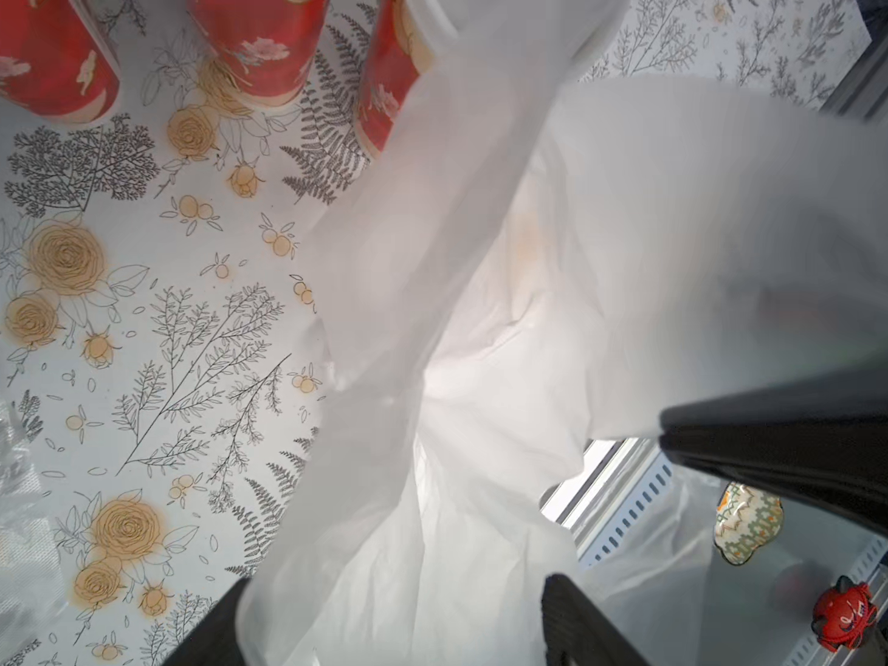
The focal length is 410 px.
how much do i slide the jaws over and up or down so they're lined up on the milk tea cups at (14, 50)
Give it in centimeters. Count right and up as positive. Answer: -14.8, 11.8
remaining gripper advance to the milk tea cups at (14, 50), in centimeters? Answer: 13.1
